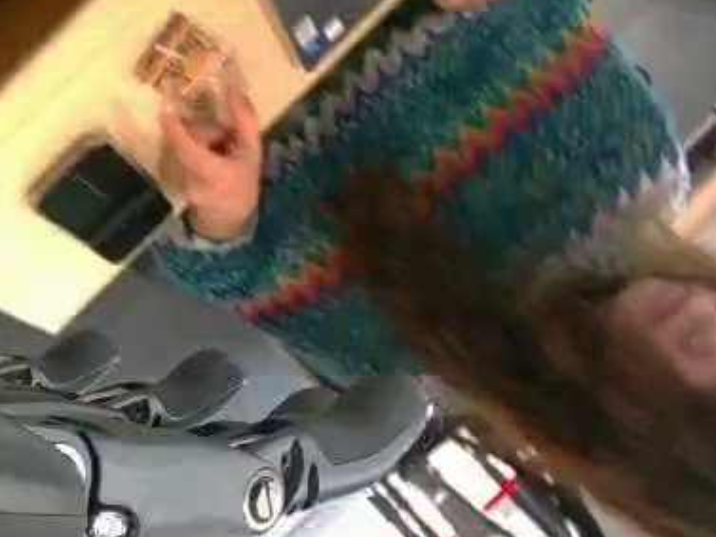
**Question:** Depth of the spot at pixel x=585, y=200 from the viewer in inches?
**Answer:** 32.2

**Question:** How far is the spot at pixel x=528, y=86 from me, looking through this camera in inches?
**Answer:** 32.2

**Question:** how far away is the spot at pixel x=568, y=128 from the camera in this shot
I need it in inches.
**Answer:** 32.3

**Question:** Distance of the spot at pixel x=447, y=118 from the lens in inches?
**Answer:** 32.6

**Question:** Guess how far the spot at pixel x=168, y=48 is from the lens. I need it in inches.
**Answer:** 21.6

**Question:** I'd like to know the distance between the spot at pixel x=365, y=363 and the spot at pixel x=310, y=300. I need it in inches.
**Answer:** 3.3

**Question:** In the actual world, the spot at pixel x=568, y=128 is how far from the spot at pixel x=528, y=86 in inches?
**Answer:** 2.1

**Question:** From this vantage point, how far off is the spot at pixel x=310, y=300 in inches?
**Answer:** 33.6

